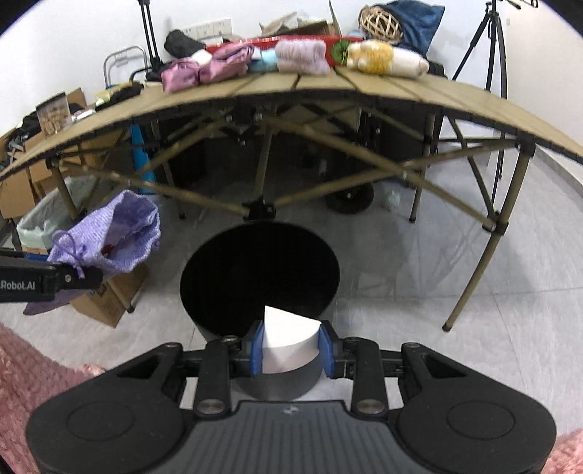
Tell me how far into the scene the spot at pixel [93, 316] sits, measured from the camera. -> 60.1 cm
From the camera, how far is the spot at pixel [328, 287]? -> 40.0 cm
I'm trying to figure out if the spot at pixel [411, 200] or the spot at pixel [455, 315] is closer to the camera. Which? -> The spot at pixel [455, 315]
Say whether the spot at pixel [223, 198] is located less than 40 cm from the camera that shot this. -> Nope
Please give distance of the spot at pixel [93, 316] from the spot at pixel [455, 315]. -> 92.7 cm
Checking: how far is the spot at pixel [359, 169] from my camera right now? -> 76.9 cm
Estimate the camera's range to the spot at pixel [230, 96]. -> 20.6 cm
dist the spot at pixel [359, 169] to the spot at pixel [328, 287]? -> 51.0 cm
